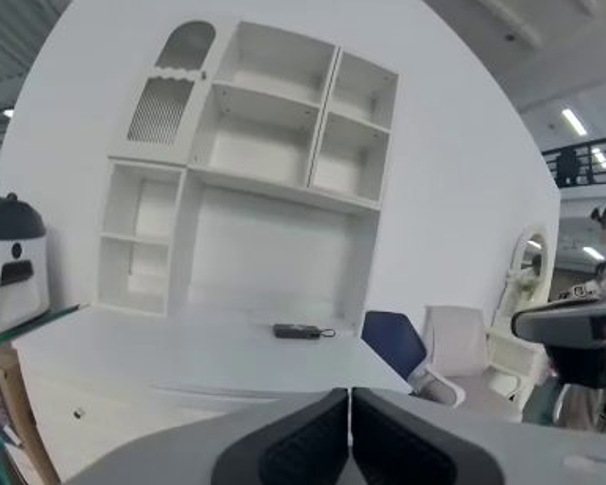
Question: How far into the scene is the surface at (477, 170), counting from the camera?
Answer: 1256 mm

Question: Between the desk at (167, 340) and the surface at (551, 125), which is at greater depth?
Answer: The surface at (551, 125)

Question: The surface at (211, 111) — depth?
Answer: 865 mm

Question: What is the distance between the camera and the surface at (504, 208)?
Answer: 1303 mm

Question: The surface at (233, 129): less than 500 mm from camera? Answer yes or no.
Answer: No

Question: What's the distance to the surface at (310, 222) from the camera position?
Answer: 1079 mm

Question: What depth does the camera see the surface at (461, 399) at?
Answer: 749 mm

